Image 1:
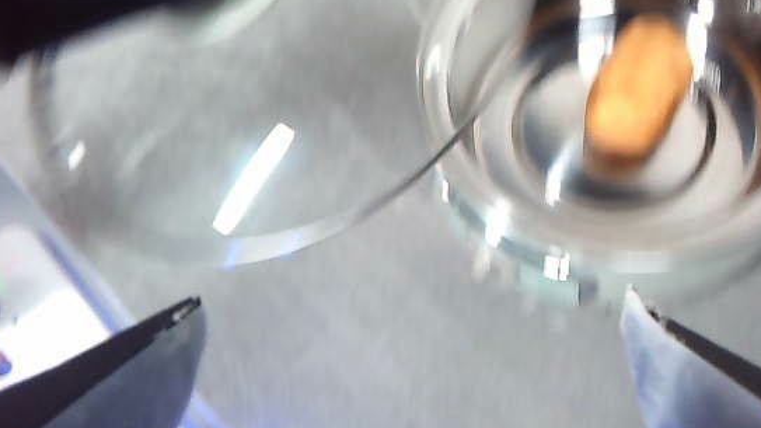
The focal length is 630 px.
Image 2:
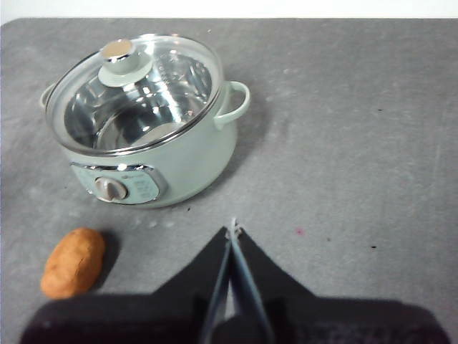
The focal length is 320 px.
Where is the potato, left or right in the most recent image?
left

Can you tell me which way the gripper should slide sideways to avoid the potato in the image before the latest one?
left

